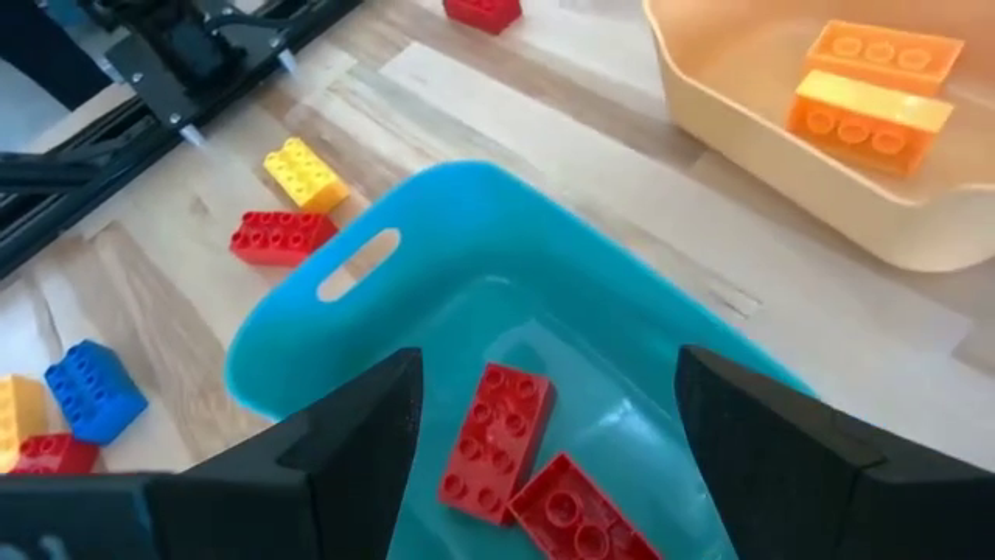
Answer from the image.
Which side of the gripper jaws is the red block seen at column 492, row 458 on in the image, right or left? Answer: left
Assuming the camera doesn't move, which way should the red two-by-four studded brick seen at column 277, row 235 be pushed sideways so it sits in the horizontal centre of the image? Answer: right
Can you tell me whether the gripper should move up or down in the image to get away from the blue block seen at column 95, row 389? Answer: up
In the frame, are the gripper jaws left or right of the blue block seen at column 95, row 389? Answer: right
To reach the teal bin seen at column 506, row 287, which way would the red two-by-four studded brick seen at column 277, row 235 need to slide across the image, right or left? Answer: right
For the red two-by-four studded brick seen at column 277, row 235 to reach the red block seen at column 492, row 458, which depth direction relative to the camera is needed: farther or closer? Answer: closer
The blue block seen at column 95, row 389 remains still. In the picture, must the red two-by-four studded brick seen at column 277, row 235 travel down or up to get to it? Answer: down
